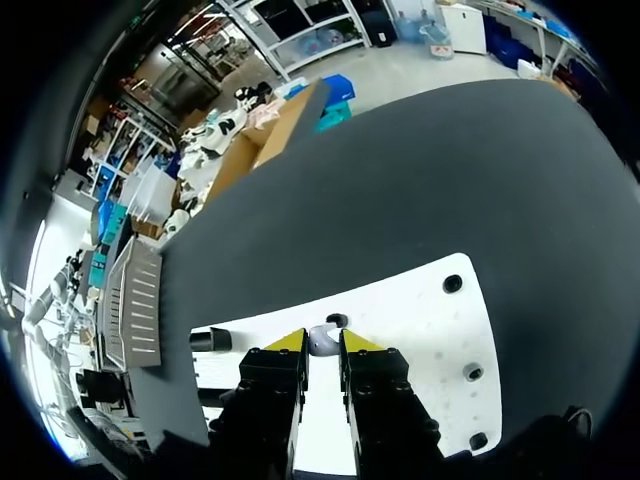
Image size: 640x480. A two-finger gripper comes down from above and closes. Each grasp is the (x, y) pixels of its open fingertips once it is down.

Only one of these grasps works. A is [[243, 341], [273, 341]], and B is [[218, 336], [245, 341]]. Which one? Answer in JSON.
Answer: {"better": "B", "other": "misses"}

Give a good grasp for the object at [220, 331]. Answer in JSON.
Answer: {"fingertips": [[232, 374], [234, 305]]}

